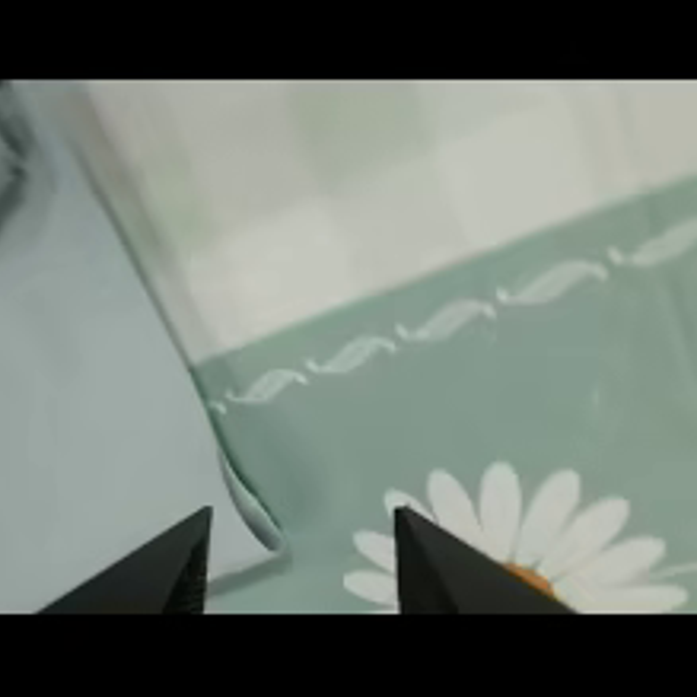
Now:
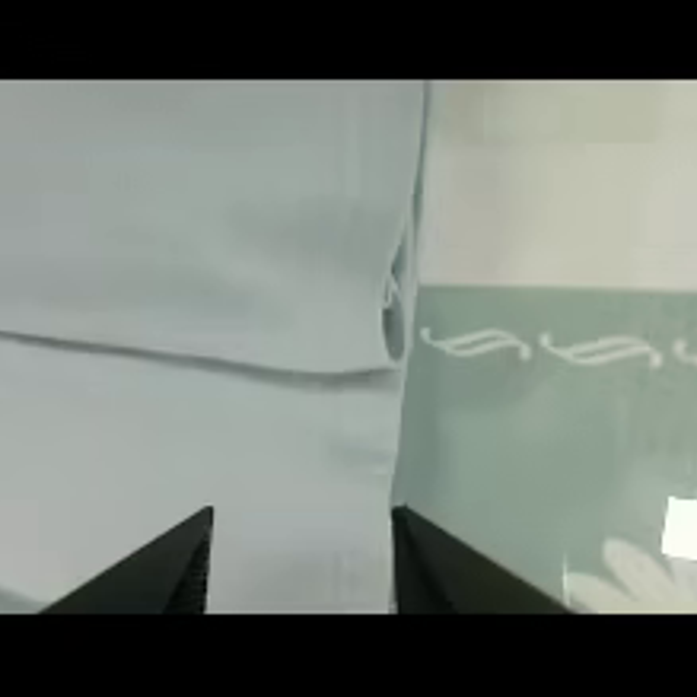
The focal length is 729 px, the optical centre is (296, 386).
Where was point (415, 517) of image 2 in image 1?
on the gripper
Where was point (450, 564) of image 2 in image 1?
on the gripper
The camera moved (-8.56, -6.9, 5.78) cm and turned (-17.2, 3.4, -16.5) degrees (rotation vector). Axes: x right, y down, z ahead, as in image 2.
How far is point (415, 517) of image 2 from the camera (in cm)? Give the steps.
Match in image 1: it moves with the camera, so can't triangulate
Estimated depth ≈ 18.7 cm
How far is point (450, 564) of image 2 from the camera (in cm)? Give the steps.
Match in image 1: it moves with the camera, so can't triangulate
Estimated depth ≈ 15.5 cm
